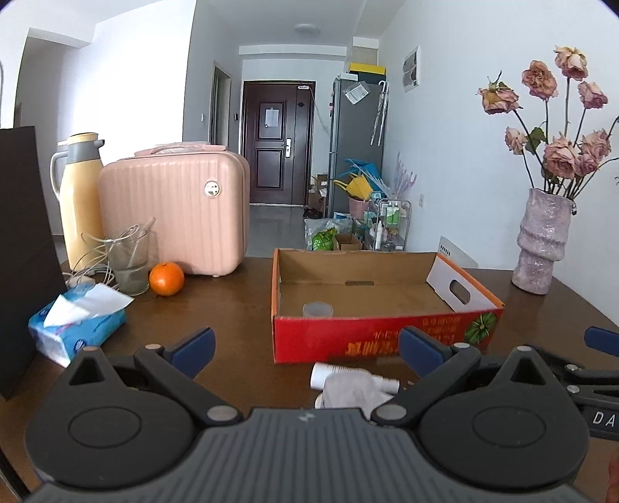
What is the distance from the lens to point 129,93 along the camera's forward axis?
2.18m

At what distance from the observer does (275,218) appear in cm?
411.1

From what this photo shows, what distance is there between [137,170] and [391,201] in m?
1.77

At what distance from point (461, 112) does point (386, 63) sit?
1.93 meters

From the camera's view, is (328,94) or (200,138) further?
(328,94)

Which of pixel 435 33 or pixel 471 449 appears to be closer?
pixel 471 449

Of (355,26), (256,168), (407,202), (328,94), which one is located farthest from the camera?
(256,168)

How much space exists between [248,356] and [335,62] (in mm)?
4890

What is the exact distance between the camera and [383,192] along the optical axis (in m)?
2.32

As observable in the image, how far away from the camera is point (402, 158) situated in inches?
90.53

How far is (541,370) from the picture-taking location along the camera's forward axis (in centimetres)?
6.5

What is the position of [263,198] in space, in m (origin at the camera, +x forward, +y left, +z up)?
(4.857, 0.756, 1.013)

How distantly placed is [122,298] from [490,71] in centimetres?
152.4

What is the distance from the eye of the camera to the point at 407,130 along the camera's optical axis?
7.005ft

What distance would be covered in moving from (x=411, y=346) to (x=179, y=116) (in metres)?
2.88

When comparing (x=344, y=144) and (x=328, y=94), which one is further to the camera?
(x=328, y=94)

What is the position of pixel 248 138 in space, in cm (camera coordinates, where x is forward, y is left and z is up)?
(447.4, 99.4, 198.4)

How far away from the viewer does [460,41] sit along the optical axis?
43.09 inches

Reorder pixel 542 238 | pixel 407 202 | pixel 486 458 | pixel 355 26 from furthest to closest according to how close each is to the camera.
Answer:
1. pixel 355 26
2. pixel 407 202
3. pixel 542 238
4. pixel 486 458

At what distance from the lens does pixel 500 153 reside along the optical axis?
3.164 feet

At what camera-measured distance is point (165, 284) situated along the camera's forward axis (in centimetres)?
45.2

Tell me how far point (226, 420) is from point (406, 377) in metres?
0.32

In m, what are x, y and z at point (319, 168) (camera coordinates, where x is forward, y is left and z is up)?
(4.648, -0.197, 1.480)
